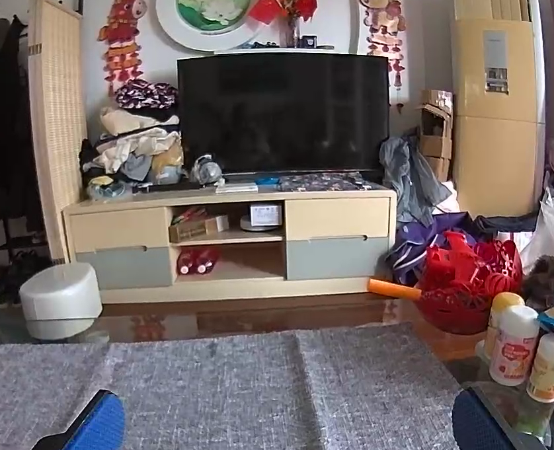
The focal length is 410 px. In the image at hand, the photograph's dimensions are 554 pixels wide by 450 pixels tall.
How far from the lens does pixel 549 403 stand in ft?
1.342

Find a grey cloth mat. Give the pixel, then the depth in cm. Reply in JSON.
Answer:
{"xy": [207, 422], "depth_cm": 43.3}

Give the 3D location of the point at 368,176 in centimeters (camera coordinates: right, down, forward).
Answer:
(45.7, -25.2, 200.8)

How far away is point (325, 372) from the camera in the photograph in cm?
53.0

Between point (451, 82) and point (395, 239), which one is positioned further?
point (451, 82)

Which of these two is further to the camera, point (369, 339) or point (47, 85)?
point (47, 85)

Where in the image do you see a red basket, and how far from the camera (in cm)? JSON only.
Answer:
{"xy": [471, 283], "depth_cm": 58.5}

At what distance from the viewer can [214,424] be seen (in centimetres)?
42.7

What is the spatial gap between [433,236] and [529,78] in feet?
3.082

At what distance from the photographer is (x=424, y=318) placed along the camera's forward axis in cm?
64.3

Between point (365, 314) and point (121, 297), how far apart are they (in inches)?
53.48

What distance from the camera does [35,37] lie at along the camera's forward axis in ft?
4.596

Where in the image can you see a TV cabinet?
[233,244]

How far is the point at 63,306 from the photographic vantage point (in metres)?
1.310

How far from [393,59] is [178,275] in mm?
1625

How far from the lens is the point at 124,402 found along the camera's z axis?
46.5 centimetres

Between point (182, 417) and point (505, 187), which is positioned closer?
point (182, 417)

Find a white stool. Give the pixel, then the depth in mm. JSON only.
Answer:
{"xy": [61, 300], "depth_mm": 1307}

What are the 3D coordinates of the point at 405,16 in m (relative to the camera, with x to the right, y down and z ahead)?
(0.719, -1.221, 2.047)

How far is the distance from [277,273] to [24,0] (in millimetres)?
2224

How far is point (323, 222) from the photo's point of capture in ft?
5.669
